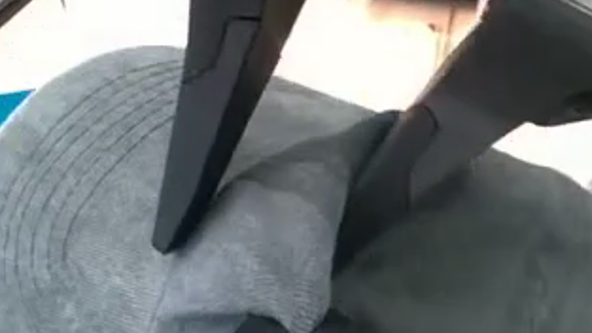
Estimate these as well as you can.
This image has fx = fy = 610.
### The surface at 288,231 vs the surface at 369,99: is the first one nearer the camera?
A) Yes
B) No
A) Yes

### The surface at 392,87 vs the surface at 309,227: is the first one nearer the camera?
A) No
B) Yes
A) No

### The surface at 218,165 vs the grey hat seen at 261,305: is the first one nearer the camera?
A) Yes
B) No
B) No

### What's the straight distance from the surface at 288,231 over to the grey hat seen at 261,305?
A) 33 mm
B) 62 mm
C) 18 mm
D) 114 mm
C) 18 mm

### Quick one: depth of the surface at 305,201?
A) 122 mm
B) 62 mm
A) 122 mm

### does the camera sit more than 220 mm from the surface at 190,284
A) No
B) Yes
A) No

